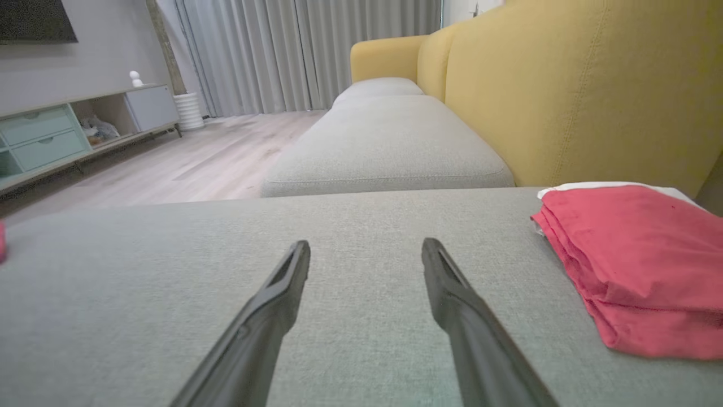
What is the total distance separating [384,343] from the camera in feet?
0.610

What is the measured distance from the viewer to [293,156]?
66.8 cm

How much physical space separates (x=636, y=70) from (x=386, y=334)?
544mm

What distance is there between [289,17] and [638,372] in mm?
3933

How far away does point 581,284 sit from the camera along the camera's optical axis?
215mm

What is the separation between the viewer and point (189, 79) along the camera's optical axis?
3.300 metres

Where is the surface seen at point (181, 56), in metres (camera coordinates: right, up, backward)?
(-2.110, 1.981, -3.177)

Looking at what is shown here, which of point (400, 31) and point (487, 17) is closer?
point (487, 17)

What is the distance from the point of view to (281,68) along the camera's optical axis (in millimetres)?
3346

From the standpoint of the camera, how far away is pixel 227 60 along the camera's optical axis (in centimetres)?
332.0

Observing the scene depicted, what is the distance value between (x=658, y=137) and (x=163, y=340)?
2.360ft

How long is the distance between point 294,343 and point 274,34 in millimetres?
3882

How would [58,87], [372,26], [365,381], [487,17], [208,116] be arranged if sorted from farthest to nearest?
[208,116] > [372,26] > [58,87] > [487,17] > [365,381]

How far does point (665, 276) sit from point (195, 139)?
122.82 inches

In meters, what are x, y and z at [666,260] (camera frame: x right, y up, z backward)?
(0.212, -0.024, -0.183)

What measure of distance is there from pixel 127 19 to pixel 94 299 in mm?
3586

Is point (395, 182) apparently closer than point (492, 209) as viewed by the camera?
No

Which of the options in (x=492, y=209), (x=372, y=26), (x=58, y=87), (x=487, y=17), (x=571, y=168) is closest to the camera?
(x=492, y=209)

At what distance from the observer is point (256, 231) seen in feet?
1.052

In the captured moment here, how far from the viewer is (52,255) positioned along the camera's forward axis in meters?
0.317

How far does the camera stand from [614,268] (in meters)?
0.194

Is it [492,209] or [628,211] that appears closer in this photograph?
[628,211]

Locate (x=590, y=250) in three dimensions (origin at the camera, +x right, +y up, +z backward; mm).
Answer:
(180, -19, -215)
